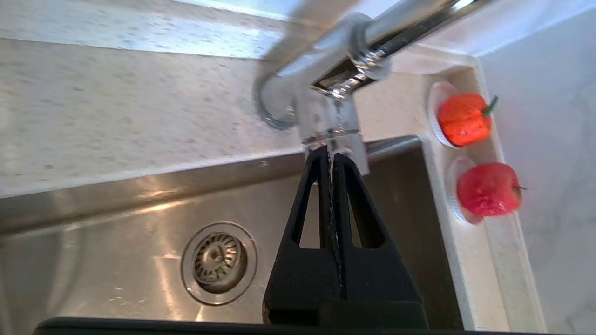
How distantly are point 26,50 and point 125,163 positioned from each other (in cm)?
8.5

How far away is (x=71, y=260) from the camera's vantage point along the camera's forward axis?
13.42 inches

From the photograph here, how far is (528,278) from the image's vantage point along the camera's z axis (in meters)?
0.473

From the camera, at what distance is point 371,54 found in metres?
0.202

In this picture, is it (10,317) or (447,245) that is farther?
(447,245)

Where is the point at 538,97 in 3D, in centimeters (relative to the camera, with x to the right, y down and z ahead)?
(34.4, -10.8, 43.8)

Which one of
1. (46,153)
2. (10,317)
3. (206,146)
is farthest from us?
(10,317)

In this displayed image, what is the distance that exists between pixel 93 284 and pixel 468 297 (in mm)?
493

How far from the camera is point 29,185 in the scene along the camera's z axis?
17.3 cm

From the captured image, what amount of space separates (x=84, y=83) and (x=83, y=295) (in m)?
0.268

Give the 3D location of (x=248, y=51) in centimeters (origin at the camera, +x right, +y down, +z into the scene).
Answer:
(-4.7, -10.7, 27.0)

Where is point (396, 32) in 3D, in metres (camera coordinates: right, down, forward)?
(0.059, -0.085, 0.185)

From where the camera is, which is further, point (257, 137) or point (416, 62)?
point (416, 62)

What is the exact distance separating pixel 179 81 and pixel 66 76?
7.2 centimetres

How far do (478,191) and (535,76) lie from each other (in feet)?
0.611

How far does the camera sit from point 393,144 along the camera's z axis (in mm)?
463

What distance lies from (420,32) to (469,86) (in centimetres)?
38.0

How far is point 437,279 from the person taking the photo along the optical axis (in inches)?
18.28

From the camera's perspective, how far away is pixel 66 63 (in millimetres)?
193

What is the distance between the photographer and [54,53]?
7.48 inches

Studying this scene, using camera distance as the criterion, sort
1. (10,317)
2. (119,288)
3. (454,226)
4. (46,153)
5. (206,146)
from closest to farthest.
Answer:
(46,153) < (206,146) < (10,317) < (119,288) < (454,226)

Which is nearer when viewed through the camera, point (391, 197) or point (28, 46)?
point (28, 46)

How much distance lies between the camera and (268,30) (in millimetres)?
251
